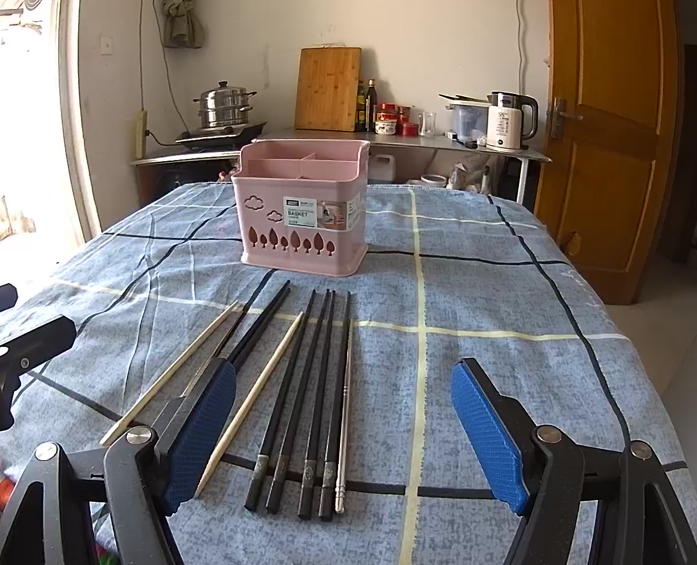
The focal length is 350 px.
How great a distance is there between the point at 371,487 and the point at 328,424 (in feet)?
0.182

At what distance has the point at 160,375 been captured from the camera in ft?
0.814

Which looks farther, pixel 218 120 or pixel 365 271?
pixel 218 120

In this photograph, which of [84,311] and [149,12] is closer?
[84,311]

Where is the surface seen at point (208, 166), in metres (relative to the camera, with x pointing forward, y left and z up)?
(1.480, 0.650, 0.538)

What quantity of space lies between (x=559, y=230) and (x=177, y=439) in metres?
1.689

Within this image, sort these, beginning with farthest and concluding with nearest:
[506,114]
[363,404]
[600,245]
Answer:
[600,245] → [506,114] → [363,404]

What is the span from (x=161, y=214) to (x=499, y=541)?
679 mm

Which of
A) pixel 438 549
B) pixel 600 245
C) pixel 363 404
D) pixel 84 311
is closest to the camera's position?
pixel 438 549

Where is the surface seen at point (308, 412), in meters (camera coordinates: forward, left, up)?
(0.229, 0.027, -0.089)

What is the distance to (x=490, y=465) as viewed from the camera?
0.257 ft

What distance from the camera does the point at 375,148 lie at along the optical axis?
1.605 metres

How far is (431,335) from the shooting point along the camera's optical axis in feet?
0.974

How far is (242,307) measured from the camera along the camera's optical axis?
13.18 inches

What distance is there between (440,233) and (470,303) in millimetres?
180

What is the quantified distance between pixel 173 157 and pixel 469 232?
1341mm

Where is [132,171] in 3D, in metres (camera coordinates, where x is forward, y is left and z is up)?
(1.361, 1.013, 0.516)

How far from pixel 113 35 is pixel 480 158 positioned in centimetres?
175.7

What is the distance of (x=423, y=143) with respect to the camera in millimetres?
1292

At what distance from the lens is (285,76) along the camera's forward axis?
5.074ft

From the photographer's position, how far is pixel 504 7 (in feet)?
3.942

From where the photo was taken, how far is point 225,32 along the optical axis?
1434mm

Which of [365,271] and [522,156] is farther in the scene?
[522,156]
